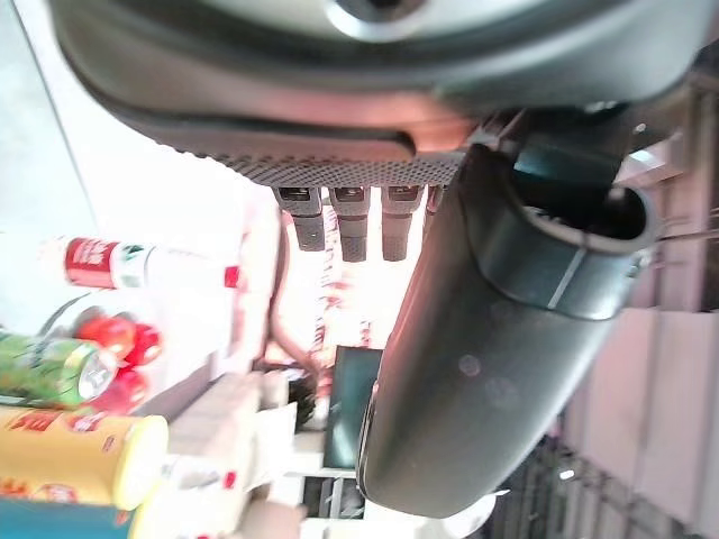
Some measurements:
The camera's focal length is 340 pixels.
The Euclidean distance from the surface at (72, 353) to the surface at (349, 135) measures 38.3 centimeters.
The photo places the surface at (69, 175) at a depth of 38.9 centimeters.
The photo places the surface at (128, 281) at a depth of 34.4 centimeters.
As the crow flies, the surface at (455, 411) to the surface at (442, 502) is 4.1 centimeters.
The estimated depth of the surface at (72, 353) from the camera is 31.2 centimeters.
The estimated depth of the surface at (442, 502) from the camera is 9.2 centimeters.
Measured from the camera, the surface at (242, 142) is 6.4 centimeters away.
